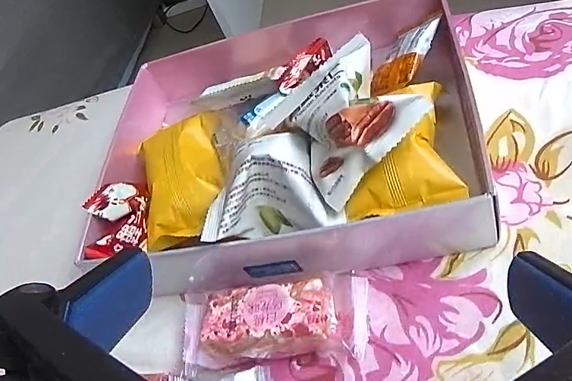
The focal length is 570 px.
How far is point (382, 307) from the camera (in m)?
0.293
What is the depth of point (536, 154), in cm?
33.3
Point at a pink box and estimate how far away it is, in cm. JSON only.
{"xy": [443, 229], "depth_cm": 28.3}
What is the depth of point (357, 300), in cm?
28.2
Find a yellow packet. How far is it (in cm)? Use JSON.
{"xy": [409, 178], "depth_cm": 29.6}
